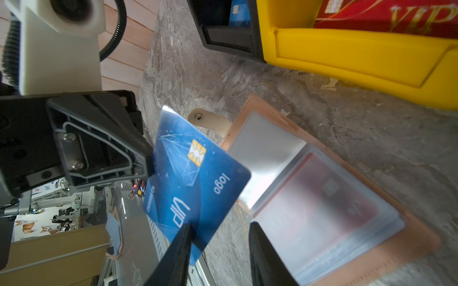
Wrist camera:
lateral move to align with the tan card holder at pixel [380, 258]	Right by 10.8 centimeters.
